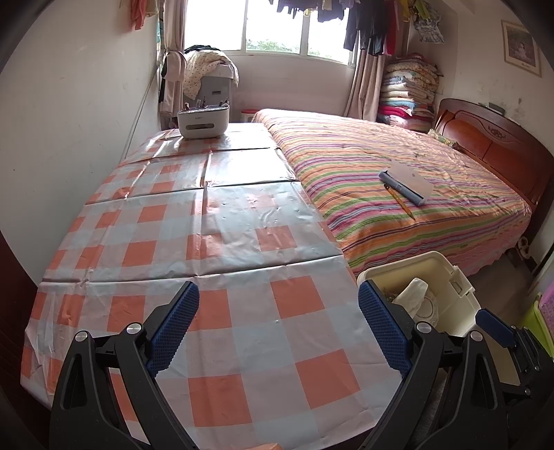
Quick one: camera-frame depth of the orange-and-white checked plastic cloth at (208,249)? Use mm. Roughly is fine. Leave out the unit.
312
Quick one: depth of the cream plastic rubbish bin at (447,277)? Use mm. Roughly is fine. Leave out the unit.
302
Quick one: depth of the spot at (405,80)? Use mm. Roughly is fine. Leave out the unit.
1738
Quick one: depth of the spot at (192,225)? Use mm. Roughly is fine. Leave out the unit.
352
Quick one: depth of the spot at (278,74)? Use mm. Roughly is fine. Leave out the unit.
2167
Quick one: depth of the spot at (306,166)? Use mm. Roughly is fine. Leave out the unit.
611
